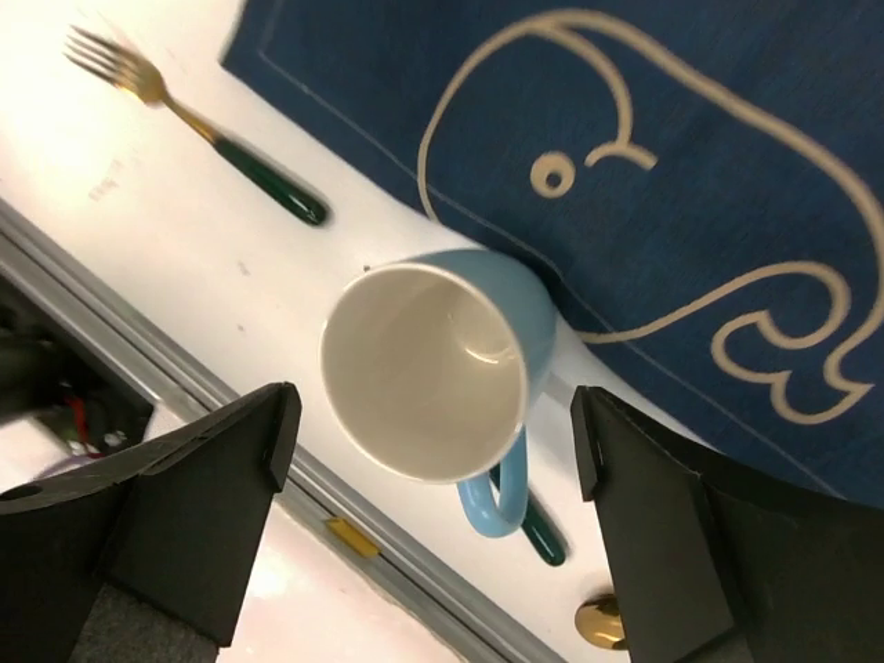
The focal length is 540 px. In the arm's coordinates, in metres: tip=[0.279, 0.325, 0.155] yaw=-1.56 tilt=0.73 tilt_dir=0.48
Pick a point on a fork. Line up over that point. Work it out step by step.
Fork: pixel (118, 65)
Where the gripper would land: (544, 310)
Error right in the image: about -0.276 m
Error up in the image: about 0.135 m
Image right, in the arm's axes = (cos(yaw), sin(yaw)) = (cos(-1.56), sin(-1.56)) = (0.011, -1.000)
Image up, in the arm's axes = (-sin(yaw), cos(yaw)) = (1.000, 0.011)
Move = error right * image right + error up * image up = -0.276 * (0.011, -1.000) + 0.135 * (1.000, 0.011) = (0.132, 0.277) m
New position = tip + move = (0.279, 0.325) + (0.132, 0.277) = (0.411, 0.602) m
Length of the move = sqrt(0.132^2 + 0.277^2) = 0.307 m
Lined up already (within 0.02 m)? 0.307 >= 0.02, so no
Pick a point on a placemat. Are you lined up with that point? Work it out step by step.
Placemat: pixel (673, 155)
Where the gripper would land: (544, 310)
Error right in the image: about 0.053 m
Error up in the image: about 0.070 m
Image right, in the arm's axes = (cos(yaw), sin(yaw)) = (cos(-1.56), sin(-1.56)) = (0.011, -1.000)
Image up, in the arm's axes = (-sin(yaw), cos(yaw)) = (1.000, 0.011)
Move = error right * image right + error up * image up = 0.053 * (0.011, -1.000) + 0.070 * (1.000, 0.011) = (0.071, -0.052) m
New position = tip + move = (0.279, 0.325) + (0.071, -0.052) = (0.350, 0.273) m
Length of the move = sqrt(0.071^2 + (-0.052)^2) = 0.088 m
Lined up (within 0.02 m)? 0.088 >= 0.02, so no
